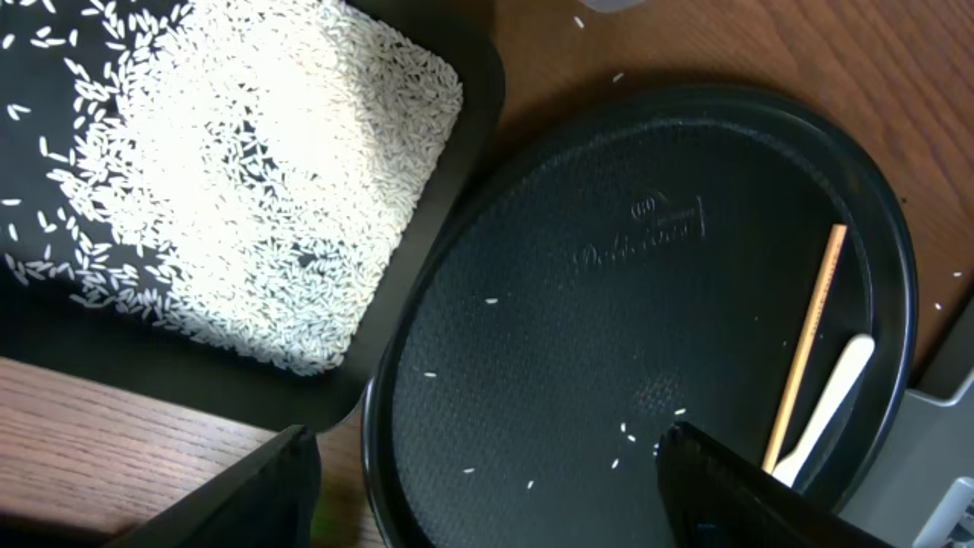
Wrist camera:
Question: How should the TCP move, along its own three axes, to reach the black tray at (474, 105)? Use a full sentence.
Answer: The fingertips will meet the black tray at (474, 105) after a gripper-frame move of 0.8 cm to the left, 4.1 cm up and 17.3 cm forward.

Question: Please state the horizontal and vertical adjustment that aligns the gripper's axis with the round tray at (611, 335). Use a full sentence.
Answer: The sideways and vertical offset from the gripper's axis to the round tray at (611, 335) is 7.0 cm to the right and 8.6 cm down.

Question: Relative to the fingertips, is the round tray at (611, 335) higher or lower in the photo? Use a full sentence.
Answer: In the photo, the round tray at (611, 335) appears higher than the fingertips.

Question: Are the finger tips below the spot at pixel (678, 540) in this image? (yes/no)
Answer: No.

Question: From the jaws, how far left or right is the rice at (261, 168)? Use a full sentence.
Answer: The horizontal offset in the image from the tool tip to the rice at (261, 168) is 10.0 cm to the left.

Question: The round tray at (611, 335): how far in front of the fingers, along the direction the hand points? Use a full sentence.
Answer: The approach-axis offset between the TCP and the round tray at (611, 335) is 17.1 cm.

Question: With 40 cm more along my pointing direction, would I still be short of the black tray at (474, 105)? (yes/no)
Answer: no

